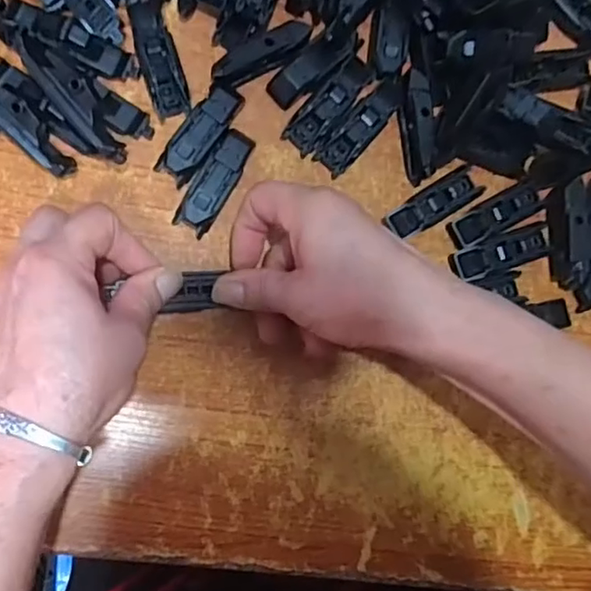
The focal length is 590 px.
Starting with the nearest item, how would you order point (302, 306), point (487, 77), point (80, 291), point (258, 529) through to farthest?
point (80, 291) < point (302, 306) < point (258, 529) < point (487, 77)

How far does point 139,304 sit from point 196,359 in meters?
0.064

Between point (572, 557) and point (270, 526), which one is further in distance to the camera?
point (572, 557)

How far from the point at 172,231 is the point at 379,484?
7.77 inches

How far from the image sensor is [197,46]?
0.371 m

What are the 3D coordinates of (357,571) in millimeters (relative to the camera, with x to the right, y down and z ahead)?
(37, 167, 347)

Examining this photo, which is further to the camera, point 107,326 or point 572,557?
point 572,557

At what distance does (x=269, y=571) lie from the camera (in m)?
0.333

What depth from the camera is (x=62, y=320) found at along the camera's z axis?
24.9cm

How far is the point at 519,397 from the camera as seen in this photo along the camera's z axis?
0.269m

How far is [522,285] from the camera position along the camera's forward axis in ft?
1.309

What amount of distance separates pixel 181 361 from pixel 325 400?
3.55 inches

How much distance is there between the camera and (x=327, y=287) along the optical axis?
0.284 metres

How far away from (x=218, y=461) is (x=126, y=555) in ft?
0.243

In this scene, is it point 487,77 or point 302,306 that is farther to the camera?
point 487,77

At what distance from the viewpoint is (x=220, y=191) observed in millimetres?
349

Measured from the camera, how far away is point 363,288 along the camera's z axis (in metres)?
0.276

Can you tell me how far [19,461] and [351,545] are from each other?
0.206 m

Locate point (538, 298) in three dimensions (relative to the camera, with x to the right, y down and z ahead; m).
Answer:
(0.154, 0.004, 0.398)

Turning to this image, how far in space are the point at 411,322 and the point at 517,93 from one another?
195 millimetres

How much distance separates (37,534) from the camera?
0.755 ft

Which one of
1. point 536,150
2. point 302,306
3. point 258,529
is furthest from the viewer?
point 536,150

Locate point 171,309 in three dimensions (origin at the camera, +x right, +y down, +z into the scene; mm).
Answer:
(-70, 9, 326)
